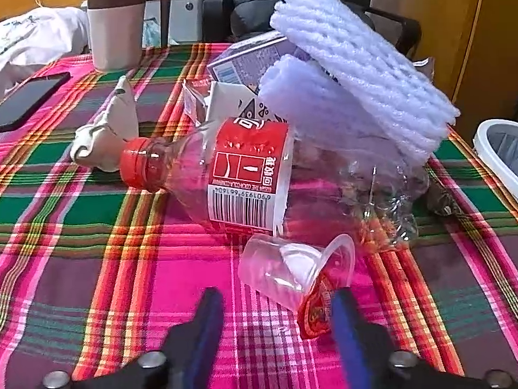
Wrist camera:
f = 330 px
<question>Which direction should a lid resting on the bottle at pixel (239, 176) be shifted in the image to cover the phone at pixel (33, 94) instead, right or left?</question>
<answer>left</answer>
<question>Reading the image line by line, starting at the top like a page of text, which of the phone or the bottle at pixel (239, 176) comes earlier?</question>
<answer>the phone</answer>
<question>If I put my fingers on the left side of the bottle at pixel (239, 176), from the camera's view, are they between the bottle at pixel (239, 176) and the phone?</question>
<answer>yes</answer>
<question>For which would a laser rangefinder at the camera measure a longer light flight time: the bottle at pixel (239, 176) or the phone?</question>
<answer>the phone</answer>
<question>Would the lens need a shorter focus distance for the phone than for the bottle at pixel (239, 176)?</question>
<answer>no</answer>
<question>Compared with the bottle at pixel (239, 176), does the phone have more room between it and the photo's bottom edge?</question>
<answer>yes</answer>
